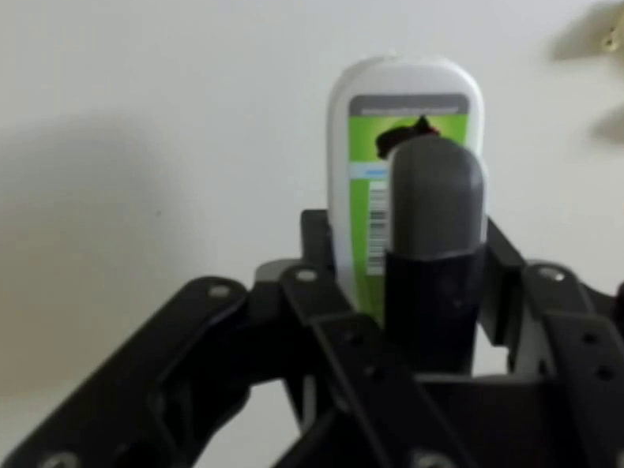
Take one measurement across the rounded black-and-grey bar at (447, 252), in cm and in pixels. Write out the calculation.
Physical size ≈ 2.1 cm
Edge pixels: (387, 249), (484, 254)
Apparent size = √((484 − 387)² + (254 − 249)²) = 97 px
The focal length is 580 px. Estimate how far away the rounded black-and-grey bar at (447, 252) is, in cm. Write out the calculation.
Depth = focal length × physical size / apparent size = 580 × 2.1 / 97 = 12.6 cm
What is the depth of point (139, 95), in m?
0.22
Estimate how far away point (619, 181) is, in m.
0.22
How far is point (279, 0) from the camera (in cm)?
20.9
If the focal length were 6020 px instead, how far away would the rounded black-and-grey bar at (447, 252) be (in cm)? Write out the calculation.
Depth = focal length × physical size / apparent size = 6020 × 2.1 / 97 = 130.3 cm
